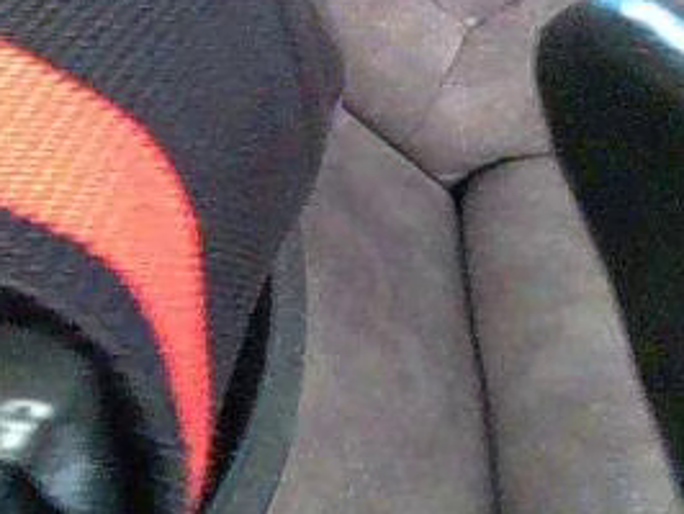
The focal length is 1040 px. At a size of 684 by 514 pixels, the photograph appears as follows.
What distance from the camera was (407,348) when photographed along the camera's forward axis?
78.8 cm

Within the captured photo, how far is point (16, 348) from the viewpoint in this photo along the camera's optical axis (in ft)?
0.18

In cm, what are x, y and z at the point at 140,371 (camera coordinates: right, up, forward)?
(-1.1, -0.6, 5.8)

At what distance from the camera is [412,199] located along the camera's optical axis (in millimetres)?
929

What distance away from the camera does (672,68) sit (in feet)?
0.28

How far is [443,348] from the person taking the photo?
821mm

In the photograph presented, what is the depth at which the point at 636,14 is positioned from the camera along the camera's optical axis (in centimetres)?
9.4

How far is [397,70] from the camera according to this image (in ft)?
3.03

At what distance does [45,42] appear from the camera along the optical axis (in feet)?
0.22

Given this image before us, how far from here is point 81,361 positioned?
0.185 ft
